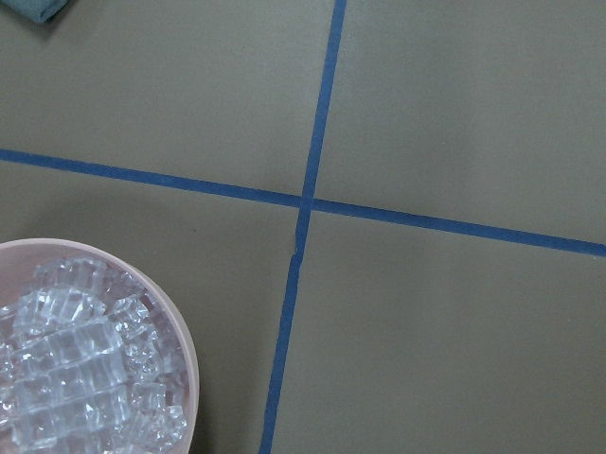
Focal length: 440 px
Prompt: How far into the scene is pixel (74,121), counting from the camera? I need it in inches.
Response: 15.0 in from the camera.

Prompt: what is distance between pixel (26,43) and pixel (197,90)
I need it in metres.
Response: Looks like 0.161 m.

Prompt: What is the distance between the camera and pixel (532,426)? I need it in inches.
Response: It's roughly 13.9 in from the lens.

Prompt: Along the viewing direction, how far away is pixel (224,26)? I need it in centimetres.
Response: 38.3 cm from the camera.

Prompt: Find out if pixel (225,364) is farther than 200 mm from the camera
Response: Yes

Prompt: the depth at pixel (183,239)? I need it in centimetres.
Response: Maybe 37.1 cm.

